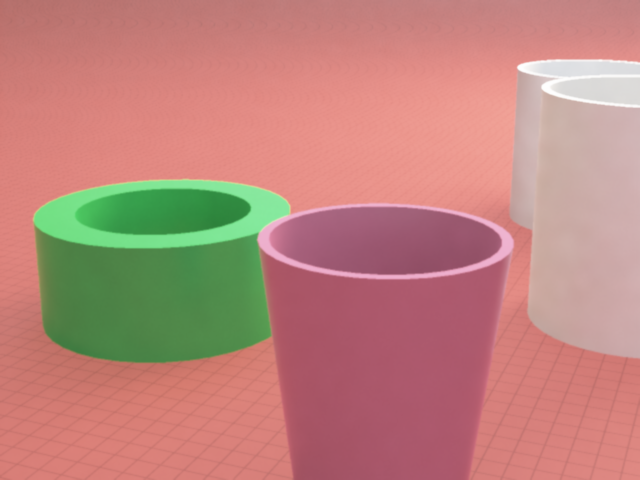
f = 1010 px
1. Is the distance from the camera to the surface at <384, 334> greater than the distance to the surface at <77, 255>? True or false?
false
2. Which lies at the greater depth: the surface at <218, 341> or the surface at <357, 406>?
the surface at <218, 341>
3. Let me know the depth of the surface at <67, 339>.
16.2 inches
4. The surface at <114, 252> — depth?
15.3 inches
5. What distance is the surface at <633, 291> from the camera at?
15.7 inches
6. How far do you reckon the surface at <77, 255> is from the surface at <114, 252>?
0.7 inches
